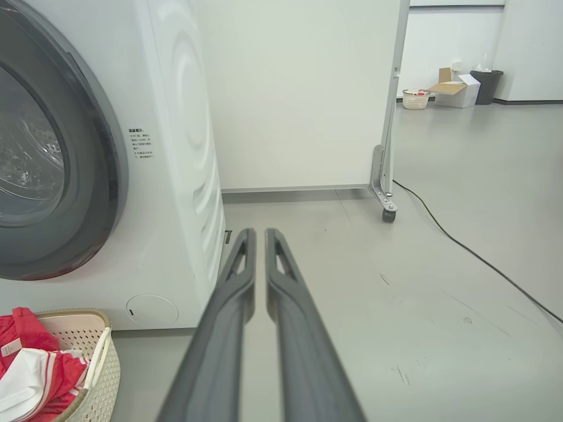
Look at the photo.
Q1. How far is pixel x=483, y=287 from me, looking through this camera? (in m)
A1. 0.798

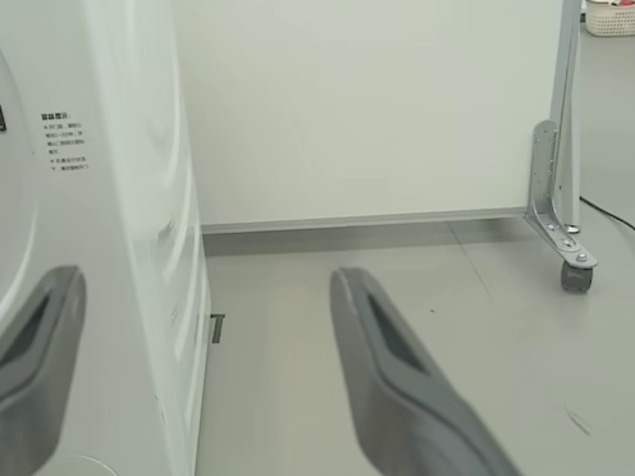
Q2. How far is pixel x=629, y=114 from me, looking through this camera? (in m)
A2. 2.079

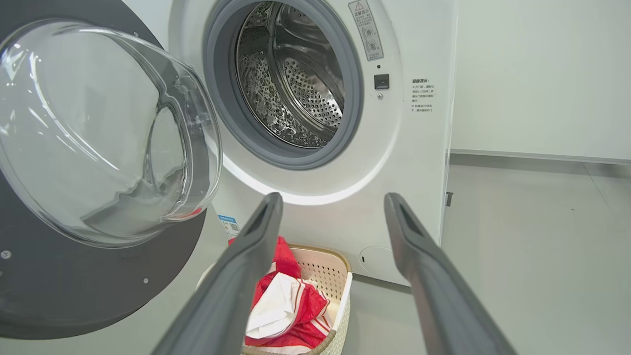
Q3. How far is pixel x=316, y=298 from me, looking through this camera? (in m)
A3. 0.508

